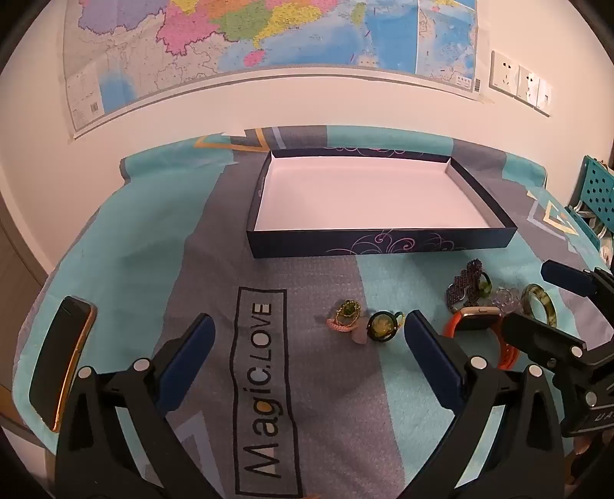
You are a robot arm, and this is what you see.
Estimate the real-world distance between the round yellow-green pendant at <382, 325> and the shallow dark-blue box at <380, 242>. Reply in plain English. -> The direct distance between the round yellow-green pendant at <382, 325> and the shallow dark-blue box at <380, 242> works out to 0.077 m.
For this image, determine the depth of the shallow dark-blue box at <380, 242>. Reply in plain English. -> The shallow dark-blue box at <380, 242> sits 0.202 m from the camera.
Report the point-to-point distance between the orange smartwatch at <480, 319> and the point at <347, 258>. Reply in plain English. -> The orange smartwatch at <480, 319> and the point at <347, 258> sit about 0.129 m from each other.
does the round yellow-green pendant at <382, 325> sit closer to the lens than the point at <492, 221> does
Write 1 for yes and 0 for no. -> 1
